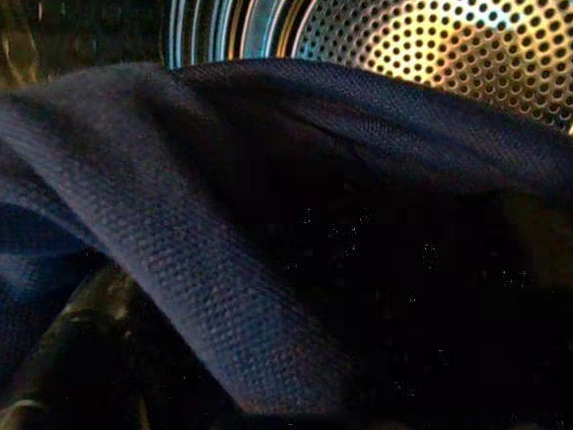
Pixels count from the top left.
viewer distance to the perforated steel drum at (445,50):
41 cm
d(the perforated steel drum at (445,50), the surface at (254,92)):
41 cm
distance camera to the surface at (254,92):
8 cm
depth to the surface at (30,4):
33 cm
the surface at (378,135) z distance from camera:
8 cm
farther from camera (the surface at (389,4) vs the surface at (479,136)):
the surface at (389,4)
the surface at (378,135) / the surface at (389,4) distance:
41 cm
